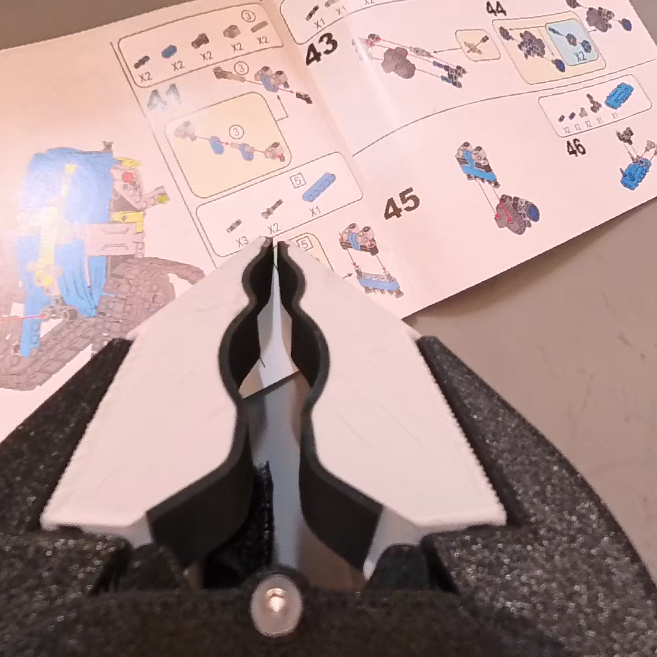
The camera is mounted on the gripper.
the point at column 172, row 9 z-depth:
5.6 in
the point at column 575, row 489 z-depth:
2.9 in
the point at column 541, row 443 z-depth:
3.1 in
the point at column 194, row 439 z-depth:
2.9 in
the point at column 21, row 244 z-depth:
5.0 in
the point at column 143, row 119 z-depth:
5.7 in
